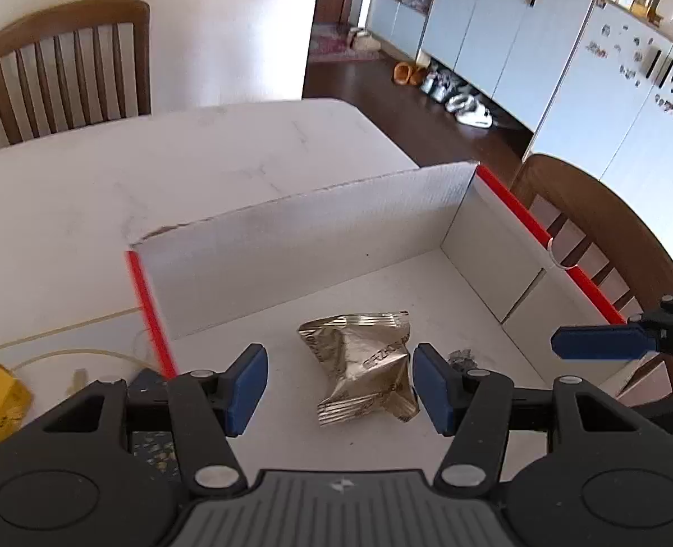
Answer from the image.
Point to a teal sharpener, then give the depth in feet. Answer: I can't see the teal sharpener here.
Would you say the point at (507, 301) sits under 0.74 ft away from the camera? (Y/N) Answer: N
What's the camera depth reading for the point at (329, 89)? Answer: approx. 7.2 ft
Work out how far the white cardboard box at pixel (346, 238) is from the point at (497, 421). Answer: approx. 0.9 ft
